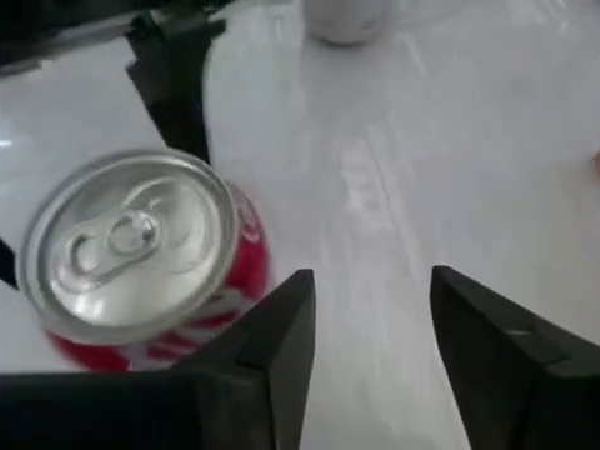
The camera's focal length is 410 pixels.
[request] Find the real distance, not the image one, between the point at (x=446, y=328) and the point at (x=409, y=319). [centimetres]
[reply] 13.5
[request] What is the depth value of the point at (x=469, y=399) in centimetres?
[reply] 8.1
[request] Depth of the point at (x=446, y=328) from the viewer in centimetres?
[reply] 9.2
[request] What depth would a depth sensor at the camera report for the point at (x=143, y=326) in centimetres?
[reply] 11.5
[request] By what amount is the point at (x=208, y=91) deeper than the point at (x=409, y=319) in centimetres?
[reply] 8.8
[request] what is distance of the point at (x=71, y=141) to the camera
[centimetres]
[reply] 29.1
